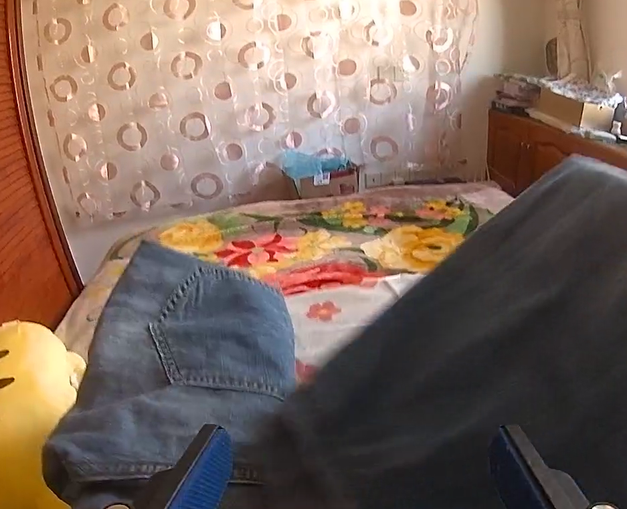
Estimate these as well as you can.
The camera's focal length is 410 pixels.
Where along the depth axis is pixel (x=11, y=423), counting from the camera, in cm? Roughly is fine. 38
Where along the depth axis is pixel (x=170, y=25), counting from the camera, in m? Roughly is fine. 1.66
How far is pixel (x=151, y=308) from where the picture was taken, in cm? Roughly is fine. 34
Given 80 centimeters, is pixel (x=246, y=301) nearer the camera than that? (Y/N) Y
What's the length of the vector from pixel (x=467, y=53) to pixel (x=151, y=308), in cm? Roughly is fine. 213
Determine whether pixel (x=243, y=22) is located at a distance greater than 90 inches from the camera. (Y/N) N
